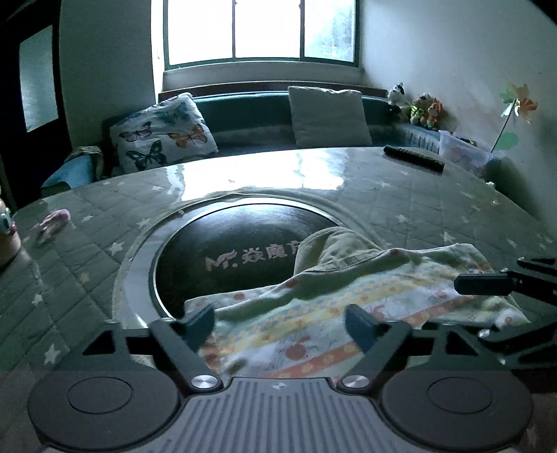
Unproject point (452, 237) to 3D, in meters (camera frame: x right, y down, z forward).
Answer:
(0.240, -0.010, 0.307)

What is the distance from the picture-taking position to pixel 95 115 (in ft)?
4.517

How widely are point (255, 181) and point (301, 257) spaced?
0.729 feet

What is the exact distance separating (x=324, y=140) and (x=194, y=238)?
65.70 inches

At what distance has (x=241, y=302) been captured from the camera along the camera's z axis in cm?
21.0

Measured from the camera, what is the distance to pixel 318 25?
6.604 feet

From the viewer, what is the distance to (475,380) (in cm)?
4.7

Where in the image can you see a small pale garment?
[348,300]

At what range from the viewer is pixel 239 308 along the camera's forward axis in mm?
205

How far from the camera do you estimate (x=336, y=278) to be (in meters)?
0.225

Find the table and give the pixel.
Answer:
[435,195]

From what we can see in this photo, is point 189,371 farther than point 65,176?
No

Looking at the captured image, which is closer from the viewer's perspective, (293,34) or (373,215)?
(373,215)

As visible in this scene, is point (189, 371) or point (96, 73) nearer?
point (189, 371)

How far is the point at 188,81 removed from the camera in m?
1.959

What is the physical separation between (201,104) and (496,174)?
2.002 m

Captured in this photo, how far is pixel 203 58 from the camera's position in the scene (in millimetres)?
1985

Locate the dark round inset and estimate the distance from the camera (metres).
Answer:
(244, 251), 0.291 metres

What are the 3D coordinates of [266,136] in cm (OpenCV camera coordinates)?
(-10.4, -78.7, 176.8)

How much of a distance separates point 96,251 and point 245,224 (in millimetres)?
209
